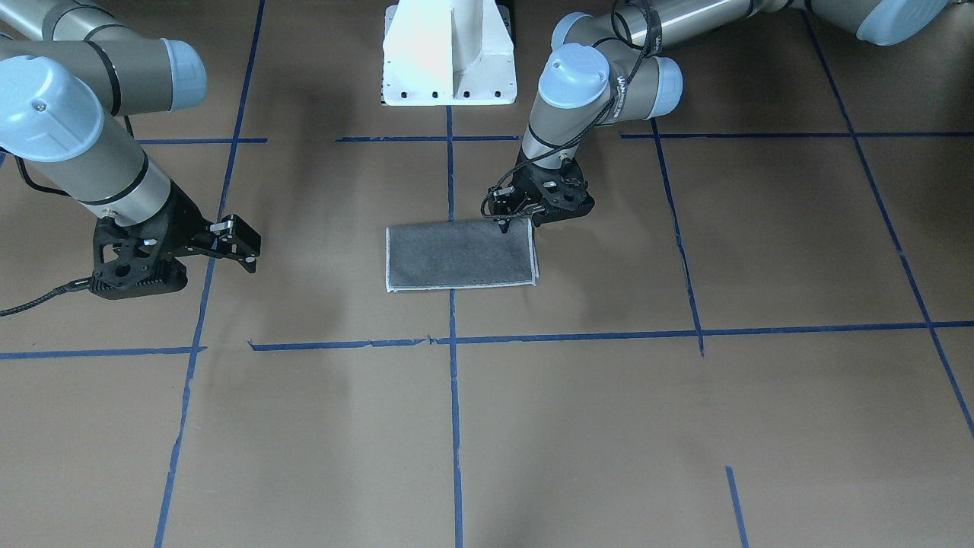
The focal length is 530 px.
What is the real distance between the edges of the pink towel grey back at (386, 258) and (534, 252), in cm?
25.0
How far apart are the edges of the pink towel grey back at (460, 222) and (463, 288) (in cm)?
11.6
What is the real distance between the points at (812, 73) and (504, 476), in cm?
104.0
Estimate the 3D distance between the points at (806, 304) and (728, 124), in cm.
38.6
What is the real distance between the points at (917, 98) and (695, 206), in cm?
58.5
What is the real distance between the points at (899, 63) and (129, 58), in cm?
140.5
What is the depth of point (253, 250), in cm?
62.8
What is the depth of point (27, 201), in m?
0.90
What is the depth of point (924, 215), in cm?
97.2
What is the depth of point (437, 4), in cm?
90.1
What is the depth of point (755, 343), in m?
0.85
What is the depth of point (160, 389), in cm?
78.3
